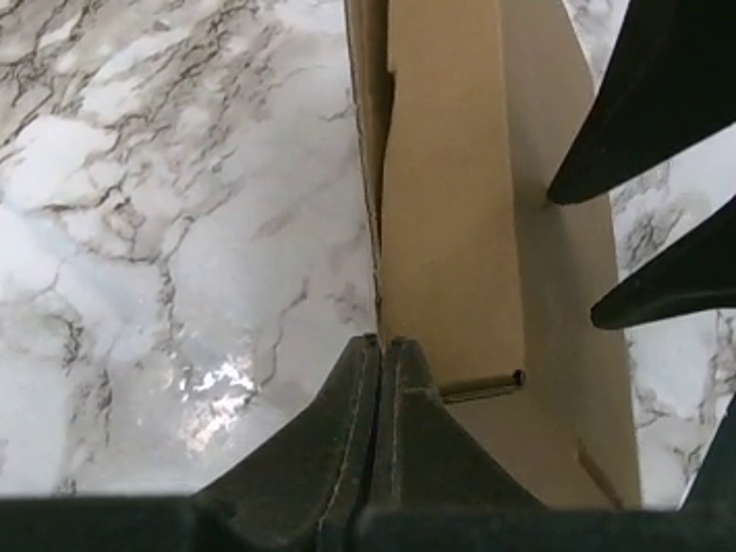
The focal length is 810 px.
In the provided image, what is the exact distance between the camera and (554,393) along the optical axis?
167 millimetres

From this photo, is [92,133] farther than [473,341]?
Yes

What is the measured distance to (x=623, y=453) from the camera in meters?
0.229

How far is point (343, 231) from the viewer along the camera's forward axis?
0.311 m

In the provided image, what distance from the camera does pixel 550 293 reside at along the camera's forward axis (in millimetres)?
179

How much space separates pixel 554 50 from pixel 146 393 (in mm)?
169

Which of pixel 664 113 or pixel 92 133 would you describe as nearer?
pixel 664 113

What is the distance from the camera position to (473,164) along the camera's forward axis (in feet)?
0.567

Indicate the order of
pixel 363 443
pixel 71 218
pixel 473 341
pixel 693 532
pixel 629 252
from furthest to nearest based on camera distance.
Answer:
pixel 629 252
pixel 71 218
pixel 473 341
pixel 363 443
pixel 693 532

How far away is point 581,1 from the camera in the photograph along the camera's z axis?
0.394 meters

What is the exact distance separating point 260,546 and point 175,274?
0.255m

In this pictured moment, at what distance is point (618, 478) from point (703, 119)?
3.83 inches

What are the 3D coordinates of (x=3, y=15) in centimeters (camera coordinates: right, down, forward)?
(-14.1, -10.1, 32.0)

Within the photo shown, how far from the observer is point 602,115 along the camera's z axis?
0.584ft

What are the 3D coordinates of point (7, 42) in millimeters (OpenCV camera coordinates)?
(-137, -89, 315)

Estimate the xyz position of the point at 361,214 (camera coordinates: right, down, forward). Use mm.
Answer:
(-2, -24, 315)

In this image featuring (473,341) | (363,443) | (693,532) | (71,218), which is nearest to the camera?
(693,532)

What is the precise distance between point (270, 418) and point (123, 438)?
0.047 m

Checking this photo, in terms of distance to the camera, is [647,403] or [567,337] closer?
[567,337]

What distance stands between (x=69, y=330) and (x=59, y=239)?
0.034m

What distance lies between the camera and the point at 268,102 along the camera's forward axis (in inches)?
12.94

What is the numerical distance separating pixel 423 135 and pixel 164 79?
177 mm

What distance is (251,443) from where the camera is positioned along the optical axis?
0.889 ft
